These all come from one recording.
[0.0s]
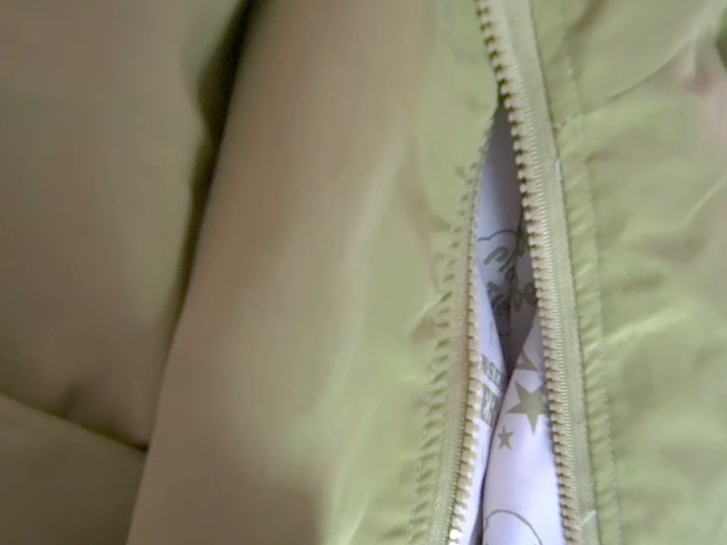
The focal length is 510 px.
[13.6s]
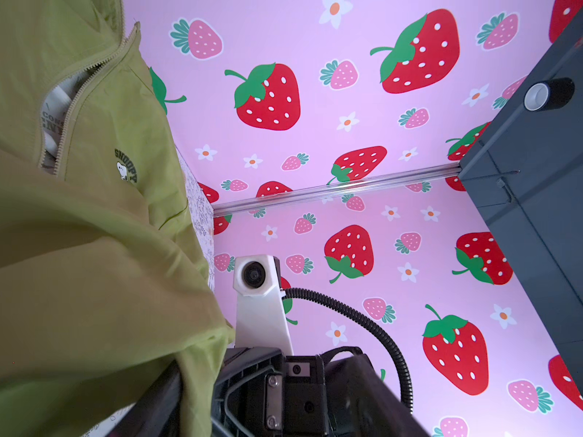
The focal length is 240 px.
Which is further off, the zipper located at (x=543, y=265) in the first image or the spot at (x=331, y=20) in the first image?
The zipper located at (x=543, y=265) in the first image
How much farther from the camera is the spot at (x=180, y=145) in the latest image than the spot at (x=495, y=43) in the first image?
54.4cm
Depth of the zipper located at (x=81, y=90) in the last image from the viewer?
Approx. 27.7cm
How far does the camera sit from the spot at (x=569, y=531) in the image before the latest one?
Approx. 14.4cm
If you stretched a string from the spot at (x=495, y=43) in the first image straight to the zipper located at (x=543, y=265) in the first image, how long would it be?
Approx. 4.8cm
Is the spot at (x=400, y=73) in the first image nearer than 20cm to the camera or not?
Yep
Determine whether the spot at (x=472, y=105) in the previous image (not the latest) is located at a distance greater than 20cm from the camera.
Nope
